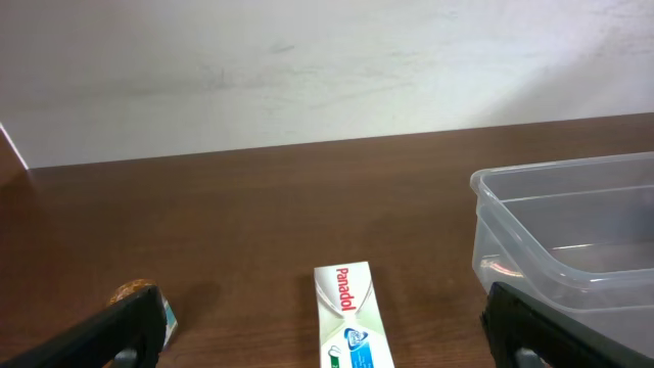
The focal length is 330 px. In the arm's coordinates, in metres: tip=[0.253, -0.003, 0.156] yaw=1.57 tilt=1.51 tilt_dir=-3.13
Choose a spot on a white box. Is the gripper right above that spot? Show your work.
White box: at (353, 335)
Going straight down, the gripper lands: below the picture
Offset right in the picture ≈ 0.008 m
Offset up in the picture ≈ 0.088 m
Picture right, in the arm's axes = (cos(yaw), sin(yaw)) = (cos(1.57), sin(1.57)) = (0.001, 1.000)
Picture up, in the arm's axes = (-sin(yaw), cos(yaw)) = (-1.000, 0.001)
Move = offset right × picture right + offset up × picture up = 0.008 × (0.001, 1.000) + 0.088 × (-1.000, 0.001) = (-0.088, 0.008) m
Goal = tip + move = (0.253, -0.003) + (-0.088, 0.008) = (0.165, 0.005) m
Length of the move = √((-0.088)² + 0.008²) = 0.088 m
Lined up (within 0.02 m)? 0.088 ≥ 0.02, so no
